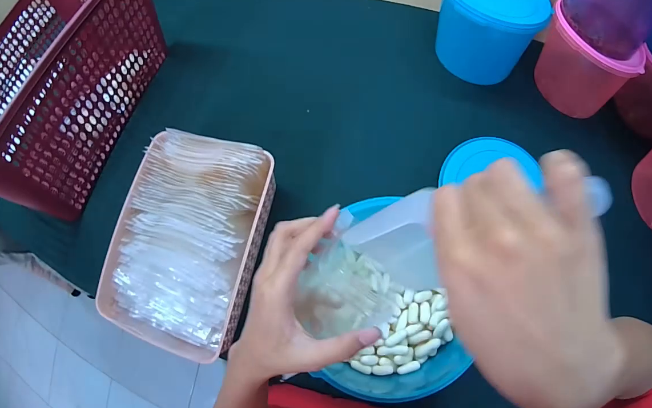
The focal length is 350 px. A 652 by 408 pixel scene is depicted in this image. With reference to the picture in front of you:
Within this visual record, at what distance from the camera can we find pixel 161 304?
464 mm

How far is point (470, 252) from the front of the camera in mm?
120

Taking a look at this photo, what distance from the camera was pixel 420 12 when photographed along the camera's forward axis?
0.71 meters

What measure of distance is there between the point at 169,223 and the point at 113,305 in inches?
6.94

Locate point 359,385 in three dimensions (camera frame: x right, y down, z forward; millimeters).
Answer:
(37, 220, 383)

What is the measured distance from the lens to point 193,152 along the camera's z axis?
1.620 feet

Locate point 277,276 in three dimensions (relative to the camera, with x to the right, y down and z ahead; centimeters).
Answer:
(-3.2, 4.7, 22.3)

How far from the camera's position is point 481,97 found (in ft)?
2.39

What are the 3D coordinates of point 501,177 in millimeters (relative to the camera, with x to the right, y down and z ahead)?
(70, -10, 128)

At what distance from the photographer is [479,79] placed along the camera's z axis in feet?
2.01

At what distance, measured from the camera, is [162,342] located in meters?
0.43

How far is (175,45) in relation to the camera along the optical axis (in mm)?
679

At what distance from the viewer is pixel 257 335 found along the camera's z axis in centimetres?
23.0
